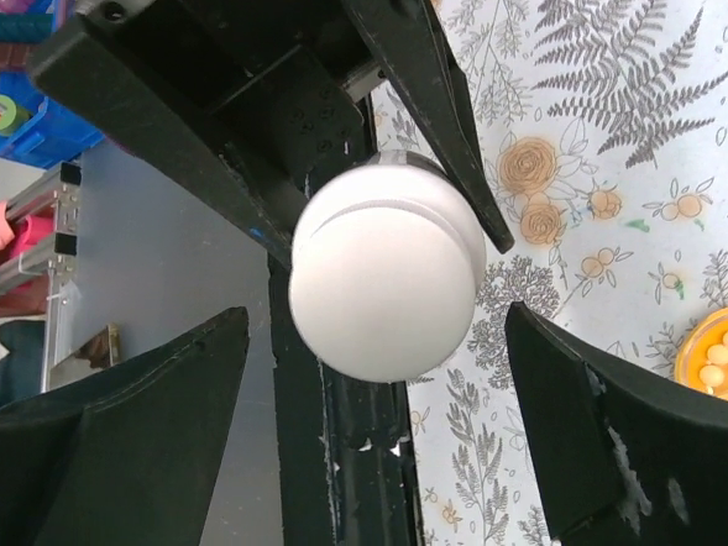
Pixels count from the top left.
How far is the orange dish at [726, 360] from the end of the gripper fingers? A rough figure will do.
20 cm.

